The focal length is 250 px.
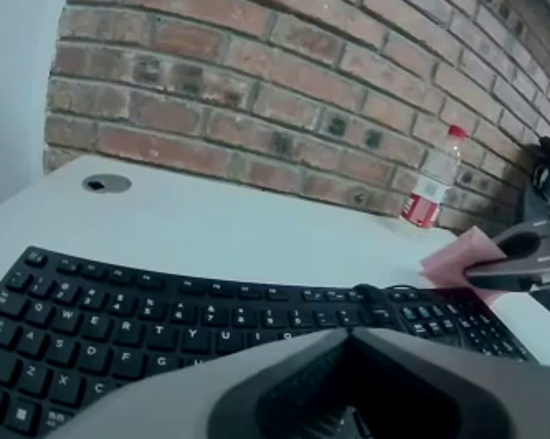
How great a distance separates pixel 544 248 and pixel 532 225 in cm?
4.7

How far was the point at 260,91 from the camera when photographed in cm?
38.4

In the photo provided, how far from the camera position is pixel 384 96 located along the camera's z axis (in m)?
0.396

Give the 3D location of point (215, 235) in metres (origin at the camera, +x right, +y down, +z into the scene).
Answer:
(-0.069, 0.018, 0.295)

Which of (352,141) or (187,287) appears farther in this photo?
(352,141)

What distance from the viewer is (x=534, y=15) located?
28.7 centimetres

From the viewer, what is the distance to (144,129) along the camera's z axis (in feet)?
1.297

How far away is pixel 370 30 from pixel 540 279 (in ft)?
1.472

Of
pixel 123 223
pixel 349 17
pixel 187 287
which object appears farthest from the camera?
pixel 349 17

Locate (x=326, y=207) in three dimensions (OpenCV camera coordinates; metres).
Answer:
(0.097, -0.024, 0.470)

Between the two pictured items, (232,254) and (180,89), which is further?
(180,89)

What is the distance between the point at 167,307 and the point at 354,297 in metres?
0.141

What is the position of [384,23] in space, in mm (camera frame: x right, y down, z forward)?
(170, -347, 336)

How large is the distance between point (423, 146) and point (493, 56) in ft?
0.932

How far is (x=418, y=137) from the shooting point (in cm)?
43.5

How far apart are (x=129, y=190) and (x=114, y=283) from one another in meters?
0.213

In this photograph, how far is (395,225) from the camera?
1.548 feet

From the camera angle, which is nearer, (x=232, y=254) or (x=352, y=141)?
(x=232, y=254)

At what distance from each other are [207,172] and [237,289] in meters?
0.299

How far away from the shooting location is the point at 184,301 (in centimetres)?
16.4

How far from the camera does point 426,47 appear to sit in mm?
352

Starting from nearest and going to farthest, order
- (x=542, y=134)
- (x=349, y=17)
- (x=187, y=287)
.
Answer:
(x=187, y=287), (x=349, y=17), (x=542, y=134)

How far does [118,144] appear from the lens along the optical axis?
40.1 cm
